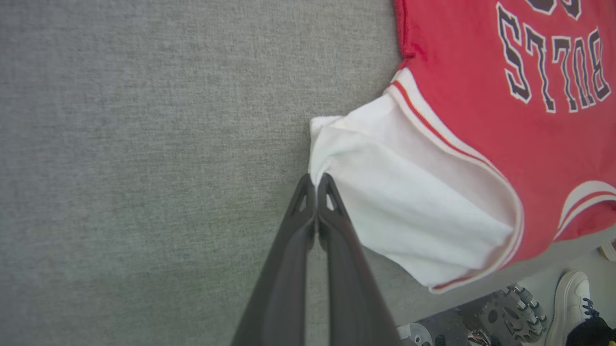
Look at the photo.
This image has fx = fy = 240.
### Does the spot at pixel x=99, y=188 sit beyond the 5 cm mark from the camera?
yes

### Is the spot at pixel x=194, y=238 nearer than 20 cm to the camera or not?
yes

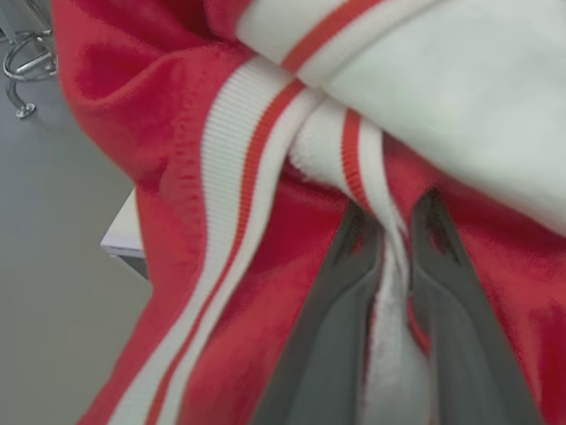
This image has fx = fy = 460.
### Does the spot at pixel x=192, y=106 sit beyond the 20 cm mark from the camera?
no

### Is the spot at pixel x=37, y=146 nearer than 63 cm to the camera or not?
no

